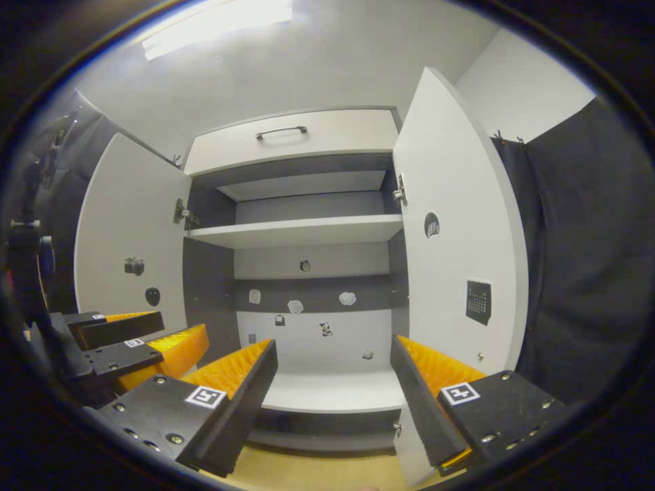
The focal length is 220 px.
**Question:** distance from camera to the bottom shelf at column 331, row 393? No need to be exact.
**Answer:** ~0.41m

**Question:** What is the distance between the camera and pixel column 458, row 213? No need to be exact.
**Answer:** ~0.18m

**Question:** Compute the depth of pixel column 471, row 302 in camera coordinates. No need to be exact.
**Answer:** ~0.16m

**Question:** is pixel column 182, row 344 nearer to camera compared to pixel column 149, row 198
**Answer:** Yes

**Question:** Check whether the distance from the camera to pixel column 514, row 281 exceeds 0.25m.
**Answer:** No

**Question:** How much farther than pixel column 289, row 410 is pixel column 351, row 211 from the camera? No need to be exact.
**Answer:** ~0.31m

**Question:** What's the length of the vector from the bottom shelf at column 331, row 393 to pixel column 289, row 410? No need to be exact.
**Answer:** ~0.12m

